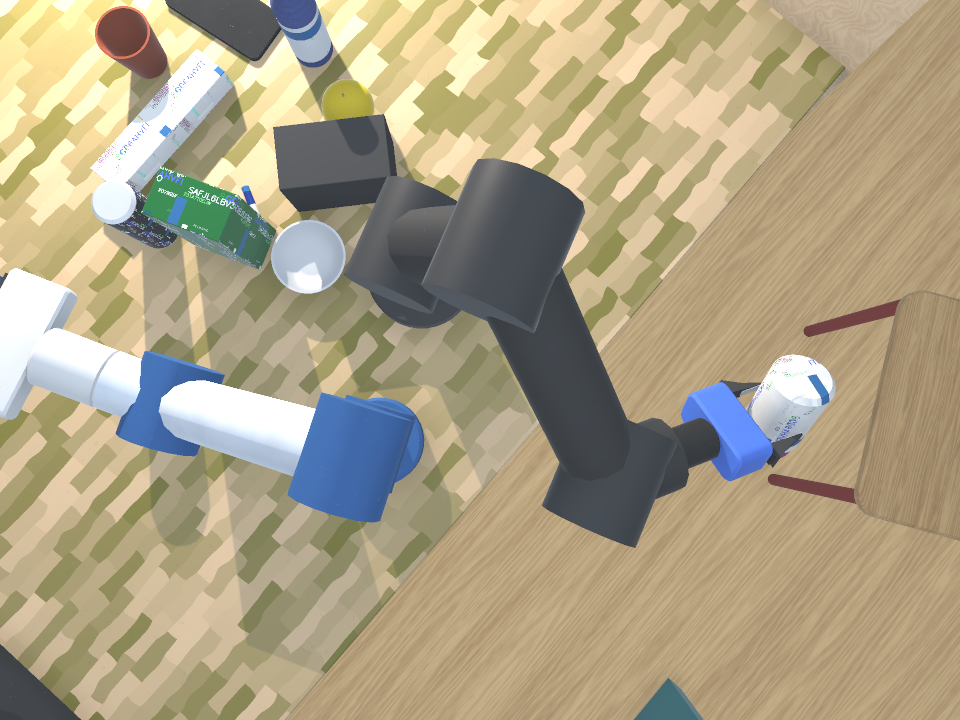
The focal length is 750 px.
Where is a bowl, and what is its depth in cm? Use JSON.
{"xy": [308, 256], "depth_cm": 100.4}
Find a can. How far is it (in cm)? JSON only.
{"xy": [127, 215], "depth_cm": 87.9}
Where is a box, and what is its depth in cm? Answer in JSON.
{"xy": [164, 122], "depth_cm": 98.2}
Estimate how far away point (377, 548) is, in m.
0.977
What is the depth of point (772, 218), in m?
1.894
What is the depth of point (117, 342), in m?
1.000
